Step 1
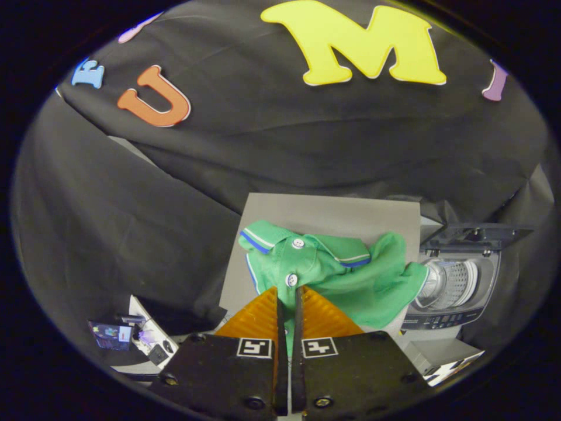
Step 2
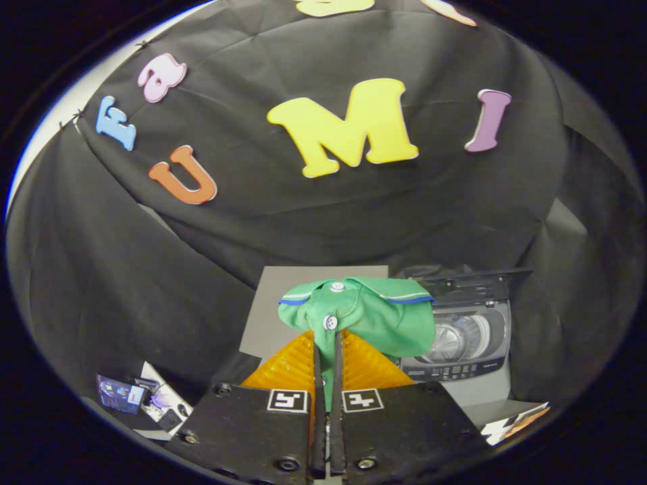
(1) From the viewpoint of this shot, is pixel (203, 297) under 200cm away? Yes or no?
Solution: Yes
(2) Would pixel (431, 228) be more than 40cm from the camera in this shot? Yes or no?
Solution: Yes
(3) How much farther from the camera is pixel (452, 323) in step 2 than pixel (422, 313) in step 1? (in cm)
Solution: 24.0cm
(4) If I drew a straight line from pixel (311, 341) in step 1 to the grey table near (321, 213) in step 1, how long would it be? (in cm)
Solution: ~29.6cm
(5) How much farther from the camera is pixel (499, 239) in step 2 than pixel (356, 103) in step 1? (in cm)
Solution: 36.8cm
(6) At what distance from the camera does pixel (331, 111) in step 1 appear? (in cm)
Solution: ~45.7cm
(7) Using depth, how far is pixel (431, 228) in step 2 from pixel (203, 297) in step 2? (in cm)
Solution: ~128.6cm
